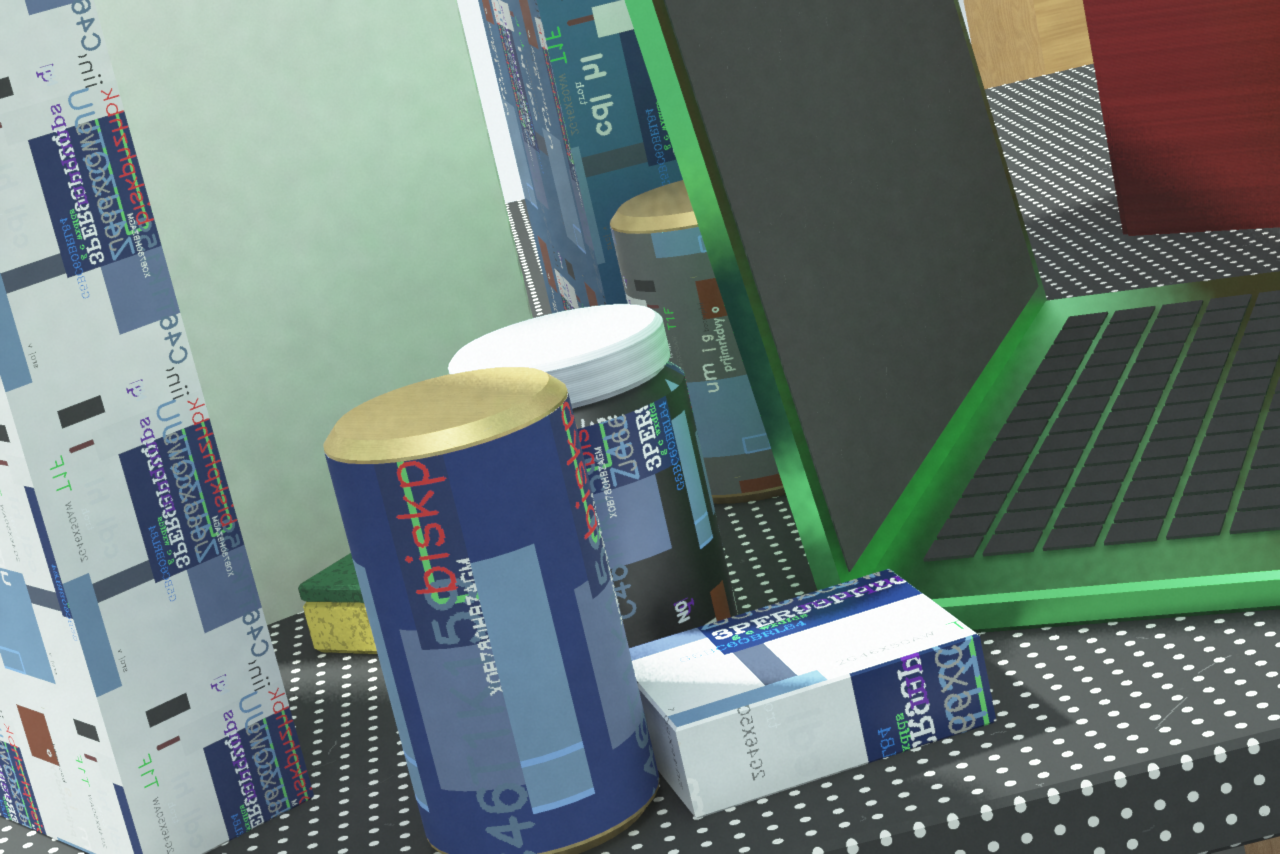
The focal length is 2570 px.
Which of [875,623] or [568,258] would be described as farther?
[568,258]

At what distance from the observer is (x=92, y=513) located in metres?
0.708

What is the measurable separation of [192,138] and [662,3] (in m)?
0.218

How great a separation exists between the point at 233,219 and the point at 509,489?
0.284 m

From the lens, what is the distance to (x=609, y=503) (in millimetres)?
754

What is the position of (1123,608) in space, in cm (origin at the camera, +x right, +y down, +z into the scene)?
(14.1, 5.3, 75.1)

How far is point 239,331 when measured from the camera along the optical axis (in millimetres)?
907

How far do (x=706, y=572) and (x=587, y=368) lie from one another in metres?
0.076

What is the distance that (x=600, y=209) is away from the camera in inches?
39.79

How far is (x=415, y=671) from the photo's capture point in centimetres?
67.1

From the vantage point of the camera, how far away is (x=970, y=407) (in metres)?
0.941

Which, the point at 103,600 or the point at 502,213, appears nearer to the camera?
the point at 103,600

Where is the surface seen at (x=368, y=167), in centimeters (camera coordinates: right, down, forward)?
(-9.7, -9.3, 92.3)

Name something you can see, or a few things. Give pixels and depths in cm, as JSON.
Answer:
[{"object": "laptop", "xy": [958, 334], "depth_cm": 94.5}]

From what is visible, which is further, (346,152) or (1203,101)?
(1203,101)

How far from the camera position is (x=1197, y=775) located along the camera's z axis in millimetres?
663

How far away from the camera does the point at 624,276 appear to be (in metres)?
0.940

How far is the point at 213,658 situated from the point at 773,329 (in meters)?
0.191
